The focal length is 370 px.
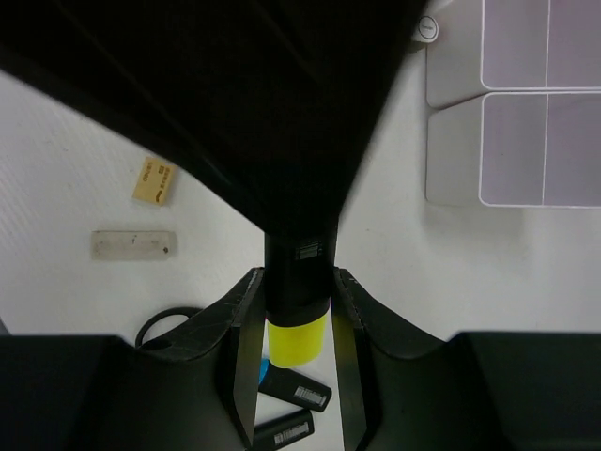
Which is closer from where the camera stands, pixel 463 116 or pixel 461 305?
pixel 463 116

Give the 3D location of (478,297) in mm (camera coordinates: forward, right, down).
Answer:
(401, 198, 80)

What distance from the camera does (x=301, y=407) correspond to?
0.331 m

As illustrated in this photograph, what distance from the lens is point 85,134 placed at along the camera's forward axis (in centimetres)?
26.3

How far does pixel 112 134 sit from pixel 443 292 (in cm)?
33.9

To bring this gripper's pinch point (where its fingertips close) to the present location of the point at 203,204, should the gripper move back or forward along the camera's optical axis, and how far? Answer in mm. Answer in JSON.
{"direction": "forward", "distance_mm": 146}

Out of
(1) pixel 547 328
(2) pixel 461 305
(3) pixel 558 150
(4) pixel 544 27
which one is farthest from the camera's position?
(1) pixel 547 328

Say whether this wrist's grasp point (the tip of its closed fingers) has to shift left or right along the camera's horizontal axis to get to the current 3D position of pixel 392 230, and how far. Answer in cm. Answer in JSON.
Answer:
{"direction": "right", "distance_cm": 9.3}

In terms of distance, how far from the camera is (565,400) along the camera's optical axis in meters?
0.030

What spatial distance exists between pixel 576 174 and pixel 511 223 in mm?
103

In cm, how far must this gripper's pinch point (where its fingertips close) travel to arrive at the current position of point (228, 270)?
16.6

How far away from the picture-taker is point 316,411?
12.99 inches

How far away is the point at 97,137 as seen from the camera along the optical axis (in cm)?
26.6

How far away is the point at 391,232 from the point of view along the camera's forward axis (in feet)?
1.172

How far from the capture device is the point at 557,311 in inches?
17.58

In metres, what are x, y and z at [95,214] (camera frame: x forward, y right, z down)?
(0.268, -0.147, -0.007)

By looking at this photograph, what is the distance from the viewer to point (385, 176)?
1.154 feet

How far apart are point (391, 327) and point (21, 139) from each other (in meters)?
0.280

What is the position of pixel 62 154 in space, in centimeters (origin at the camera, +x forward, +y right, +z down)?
(25.9, -16.6, -4.9)

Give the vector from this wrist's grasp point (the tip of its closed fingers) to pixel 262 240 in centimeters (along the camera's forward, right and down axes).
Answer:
(16.4, -2.9, -0.7)

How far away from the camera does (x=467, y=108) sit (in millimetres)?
313

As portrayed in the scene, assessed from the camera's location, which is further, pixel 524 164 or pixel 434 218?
pixel 434 218

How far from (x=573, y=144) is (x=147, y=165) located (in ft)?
1.169

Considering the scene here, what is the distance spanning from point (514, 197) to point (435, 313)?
0.140 metres

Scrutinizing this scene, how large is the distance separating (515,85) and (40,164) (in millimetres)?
378

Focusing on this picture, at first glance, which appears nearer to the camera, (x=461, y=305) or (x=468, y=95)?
(x=468, y=95)

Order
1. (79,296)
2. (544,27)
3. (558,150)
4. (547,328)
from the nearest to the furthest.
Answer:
(79,296) → (544,27) → (558,150) → (547,328)
